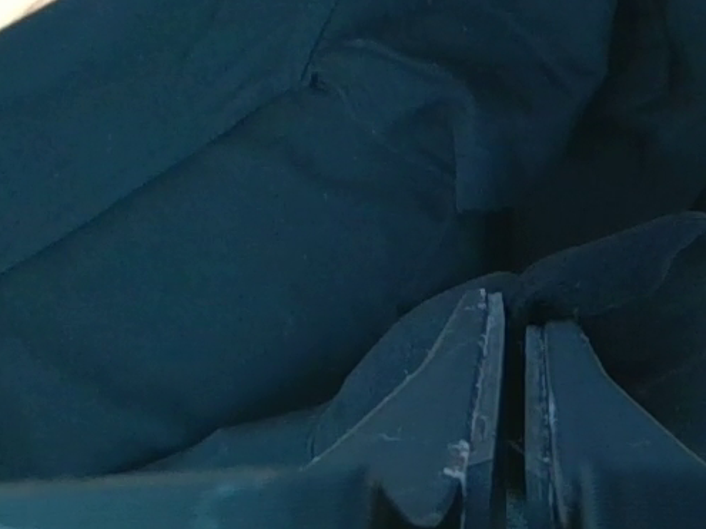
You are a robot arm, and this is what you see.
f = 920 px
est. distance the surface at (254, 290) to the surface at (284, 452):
70 mm
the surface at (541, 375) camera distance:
106 mm
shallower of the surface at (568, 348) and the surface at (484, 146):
The surface at (568, 348)
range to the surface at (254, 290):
414 mm
